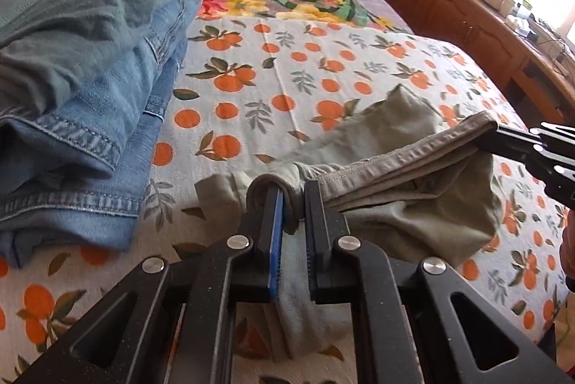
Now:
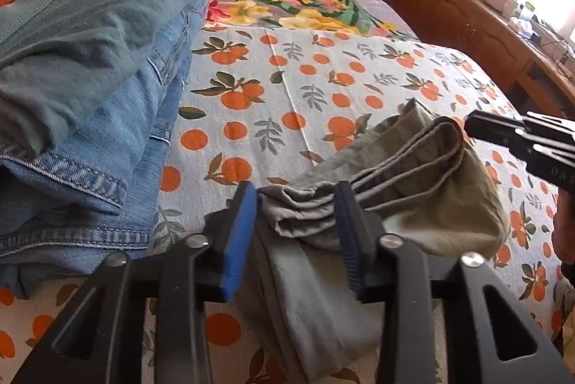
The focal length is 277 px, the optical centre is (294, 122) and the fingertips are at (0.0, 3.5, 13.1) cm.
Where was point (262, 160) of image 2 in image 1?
[251, 138]
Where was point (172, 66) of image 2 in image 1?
[167, 46]
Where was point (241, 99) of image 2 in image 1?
[233, 82]
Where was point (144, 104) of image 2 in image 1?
[140, 77]
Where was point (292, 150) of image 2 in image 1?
[281, 129]
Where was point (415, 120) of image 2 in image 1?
[400, 102]
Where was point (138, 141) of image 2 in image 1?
[133, 110]
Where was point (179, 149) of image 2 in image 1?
[173, 126]
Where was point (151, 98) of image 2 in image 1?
[147, 72]
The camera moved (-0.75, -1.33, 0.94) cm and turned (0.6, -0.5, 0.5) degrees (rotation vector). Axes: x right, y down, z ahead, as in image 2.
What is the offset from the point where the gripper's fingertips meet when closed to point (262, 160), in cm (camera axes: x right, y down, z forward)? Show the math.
Same point in image 1: (251, 138)
Lens distortion: small
With the camera's turn undone = (251, 138) rotated by (-0.6, 0.5, -0.5) degrees = (254, 141)
Parallax in y = 141 - 160 = -19 px
Pixels from centre = 141 - 122 = 19 px
Depth = (focal length × move down - pixels from centre × move ahead) / parallax = (277 × (-1.33) - 19 × 0.94) / (-19) = (-368.41 - 17.86) / (-19) = -386.27 / (-19) = 20.3 cm
Right of the camera = (x - centre x) × depth / focal length = (262 - 294) × 20.3 / 277 = -2.3 cm
Down from the camera = (y - centre y) × depth / focal length = (160 - 122) × 20.3 / 277 = 2.8 cm
From the fingertips = (right, down, depth) - fingertips = (-2.3, 2.8, 20.3) - (0.0, 3.5, 13.1) = (-2.3, -0.7, 7.2) cm
Is that point where the fingertips would close? no
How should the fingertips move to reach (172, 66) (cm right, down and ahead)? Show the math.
Same point in image 1: (167, 46)
Lens distortion: too large to triangulate
Depth ≈ 16.2 cm
Right of the camera ≈ -7.8 cm
Down from the camera ≈ -3.6 cm
From the fingertips = (right, down, depth) - fingertips = (-7.8, -3.6, 16.2) - (0.0, 3.5, 13.1) = (-7.8, -7.1, 3.1) cm
Is that point where the fingertips would close? no
